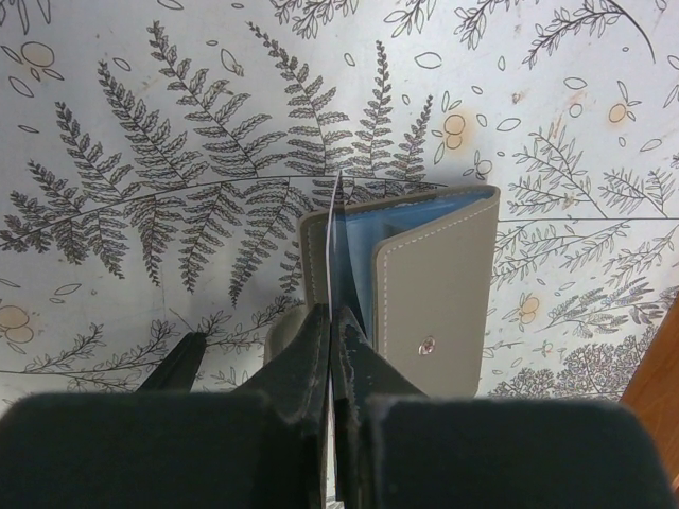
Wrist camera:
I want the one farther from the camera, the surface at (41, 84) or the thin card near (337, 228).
thin card near (337, 228)
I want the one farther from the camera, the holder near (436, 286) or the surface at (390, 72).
holder near (436, 286)
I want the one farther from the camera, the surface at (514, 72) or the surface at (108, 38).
surface at (514, 72)
